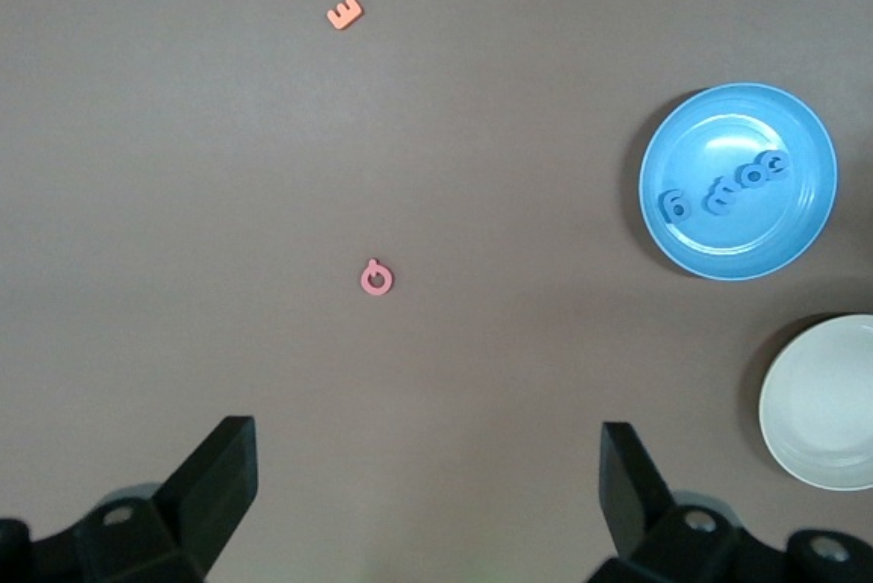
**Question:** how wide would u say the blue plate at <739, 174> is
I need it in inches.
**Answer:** 7.7 in.

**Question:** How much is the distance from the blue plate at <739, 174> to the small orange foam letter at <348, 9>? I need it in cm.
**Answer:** 42.9 cm.

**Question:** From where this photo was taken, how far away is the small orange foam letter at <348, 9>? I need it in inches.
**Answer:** 23.1 in.

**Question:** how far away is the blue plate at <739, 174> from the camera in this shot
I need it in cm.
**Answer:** 59.6 cm.

